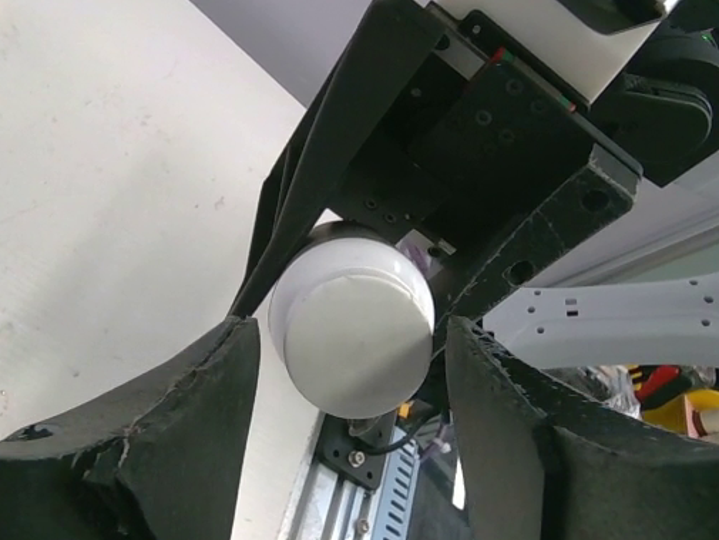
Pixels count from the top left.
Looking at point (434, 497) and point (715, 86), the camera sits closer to point (715, 86).
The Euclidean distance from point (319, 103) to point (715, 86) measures 16.7 centimeters.
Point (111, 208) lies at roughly 42.5 centimeters from the camera.
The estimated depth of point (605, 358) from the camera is 41.0 centimeters.
